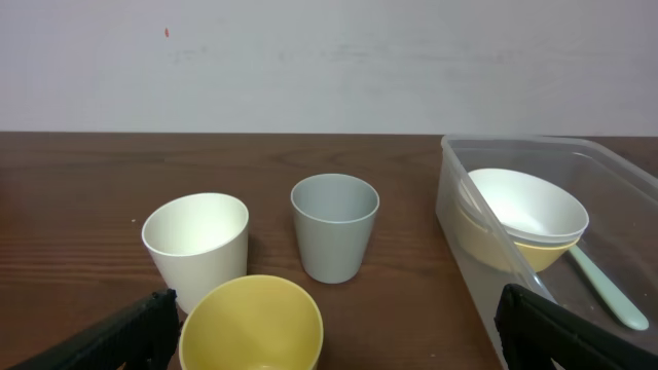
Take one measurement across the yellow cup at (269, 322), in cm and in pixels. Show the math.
Physical size: about 7.5 cm
Opposite edges: (185, 322), (321, 322)
Size in the image = 321 - 185 = 136 px
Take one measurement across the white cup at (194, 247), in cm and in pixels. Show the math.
Physical size: about 7.3 cm
Opposite edges: (159, 268), (248, 216)
Size in the image = sqrt((248 - 159)^2 + (268 - 216)^2) = 103 px
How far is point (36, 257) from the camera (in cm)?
32.8
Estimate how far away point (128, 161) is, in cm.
49.7
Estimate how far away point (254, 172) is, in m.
0.484
